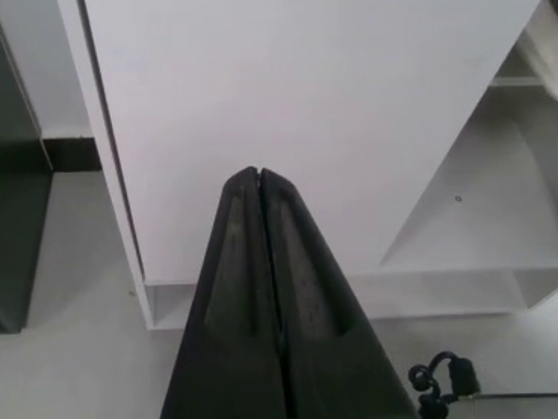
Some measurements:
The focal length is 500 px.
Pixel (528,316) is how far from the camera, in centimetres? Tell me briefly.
Pixel (528,316) is at a depth of 66.6 centimetres.
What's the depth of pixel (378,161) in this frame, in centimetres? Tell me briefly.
In this image, the depth of pixel (378,161) is roughly 37.4 centimetres.
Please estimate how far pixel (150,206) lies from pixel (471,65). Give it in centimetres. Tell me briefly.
The segment joining pixel (150,206) and pixel (471,65) has a length of 24.1 centimetres.
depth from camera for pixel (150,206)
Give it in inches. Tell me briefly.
From where the picture was taken, pixel (150,206) is about 15.0 inches away.
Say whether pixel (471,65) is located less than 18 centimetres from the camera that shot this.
nope
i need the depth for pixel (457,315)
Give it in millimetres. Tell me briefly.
Pixel (457,315) appears at a camera distance of 650 millimetres.
